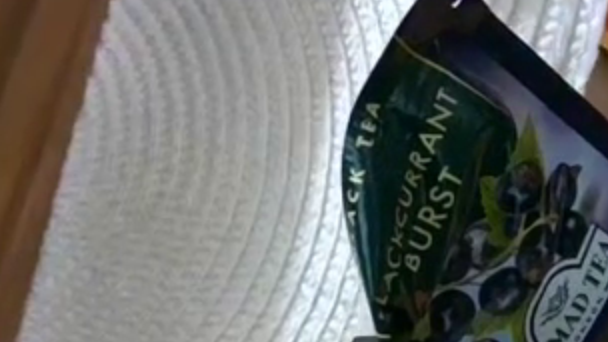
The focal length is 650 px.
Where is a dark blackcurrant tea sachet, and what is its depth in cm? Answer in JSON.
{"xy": [517, 211], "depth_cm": 10.5}
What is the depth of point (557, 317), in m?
0.111
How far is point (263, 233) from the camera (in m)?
0.165
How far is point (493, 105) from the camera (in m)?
0.100
